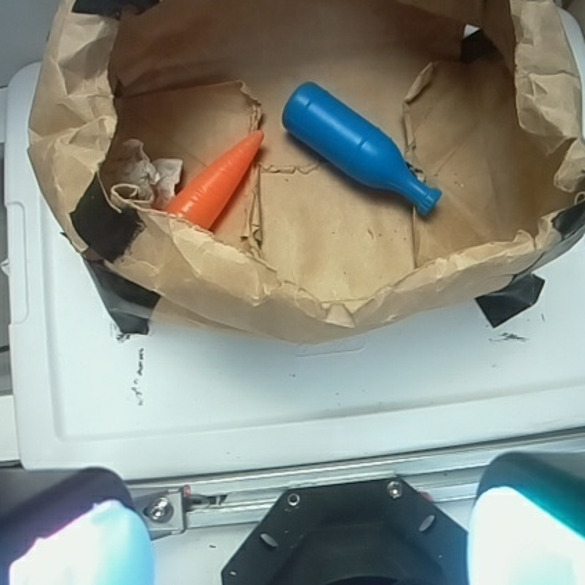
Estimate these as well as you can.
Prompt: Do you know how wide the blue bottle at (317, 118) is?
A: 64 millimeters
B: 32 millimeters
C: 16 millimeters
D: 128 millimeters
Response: B

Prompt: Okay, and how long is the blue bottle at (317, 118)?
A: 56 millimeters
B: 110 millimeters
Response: B

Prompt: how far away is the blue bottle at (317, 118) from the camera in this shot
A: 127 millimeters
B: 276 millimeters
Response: B

